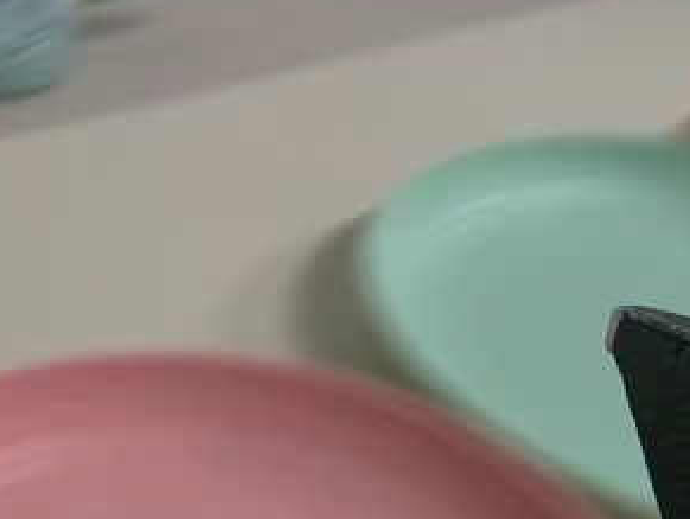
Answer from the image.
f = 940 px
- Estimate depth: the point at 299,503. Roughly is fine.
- The camera is 0.21 metres from the point at 299,503.
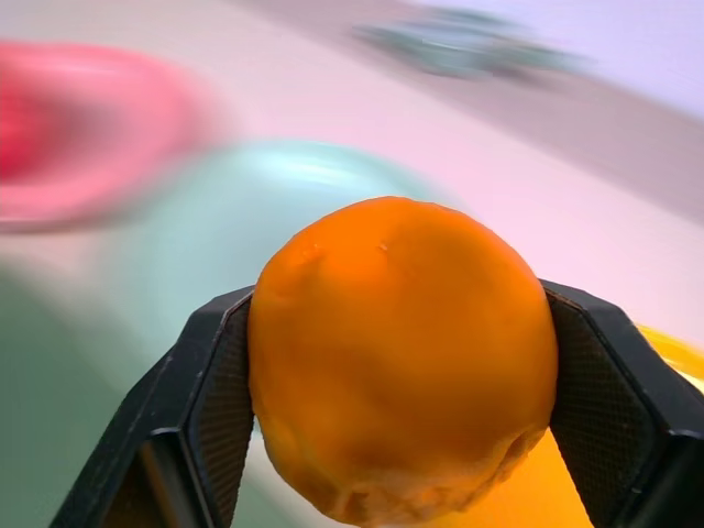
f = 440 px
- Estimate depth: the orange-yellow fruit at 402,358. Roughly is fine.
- The camera is 0.07 metres from the orange-yellow fruit at 402,358.
